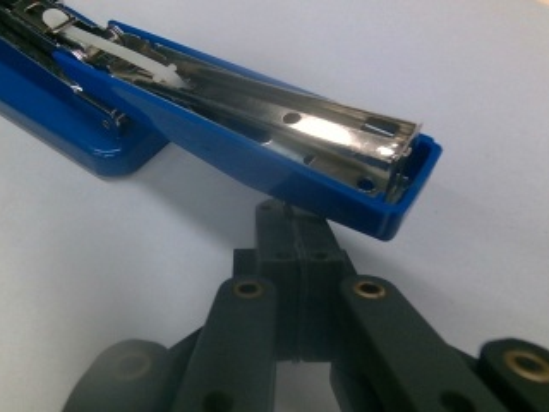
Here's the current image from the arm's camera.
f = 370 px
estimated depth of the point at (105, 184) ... 12 cm.
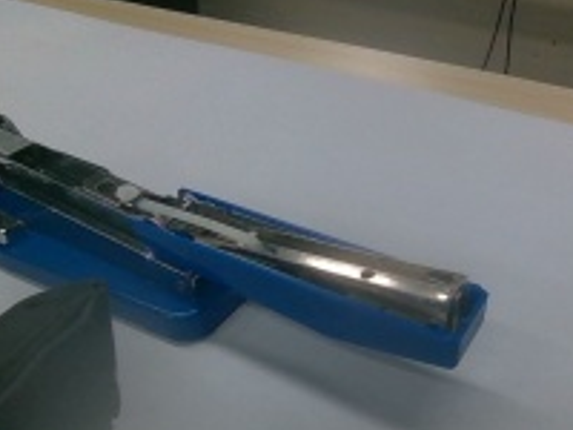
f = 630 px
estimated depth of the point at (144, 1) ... 125 cm.
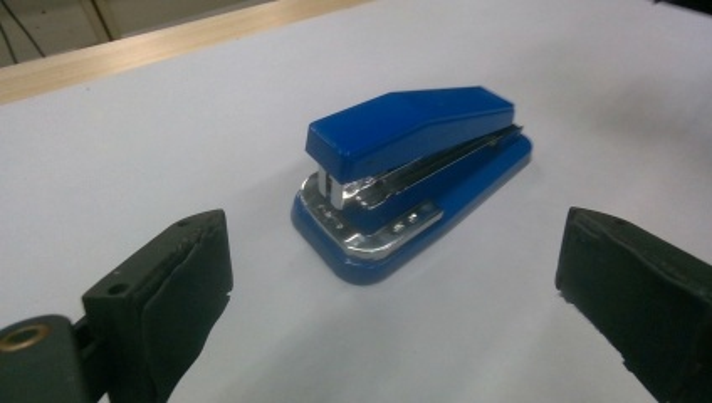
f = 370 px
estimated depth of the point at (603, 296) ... 8 cm.
